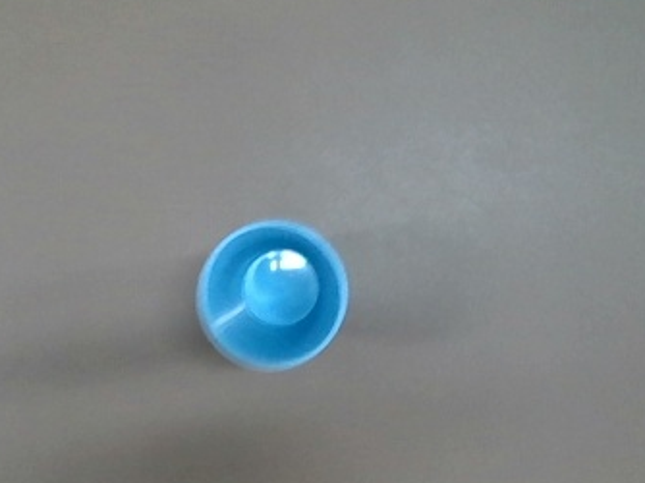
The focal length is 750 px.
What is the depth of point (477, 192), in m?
0.511
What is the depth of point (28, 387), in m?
0.551
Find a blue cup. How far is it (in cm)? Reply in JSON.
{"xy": [273, 284], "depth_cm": 50.0}
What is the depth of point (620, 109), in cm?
49.7
